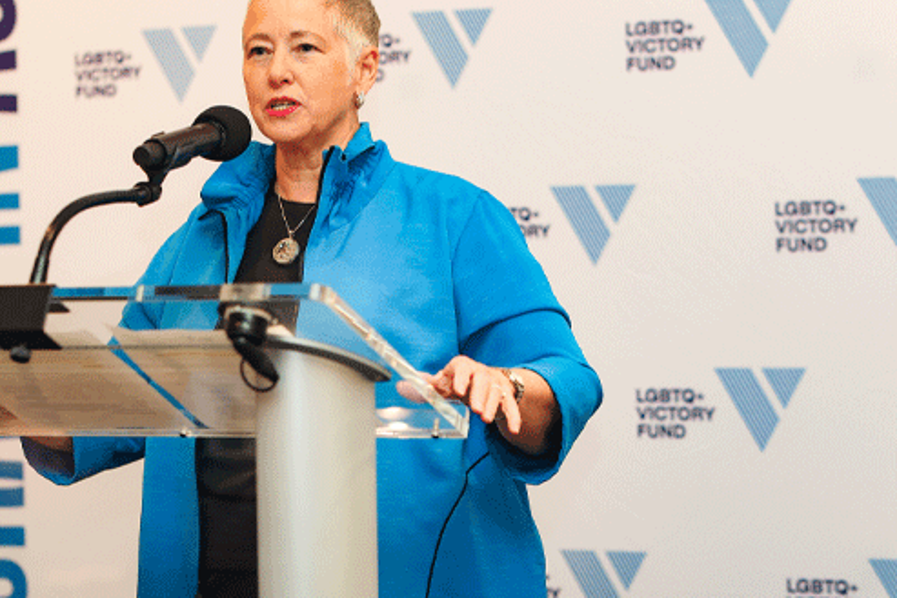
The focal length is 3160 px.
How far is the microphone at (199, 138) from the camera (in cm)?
318.6
